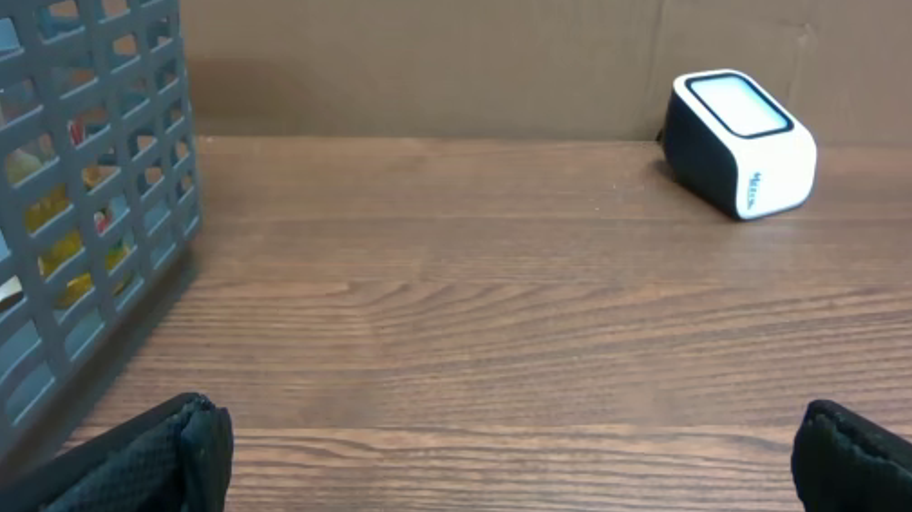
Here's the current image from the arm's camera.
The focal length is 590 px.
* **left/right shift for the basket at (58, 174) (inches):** left by 7.2
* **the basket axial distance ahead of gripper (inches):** 6.1
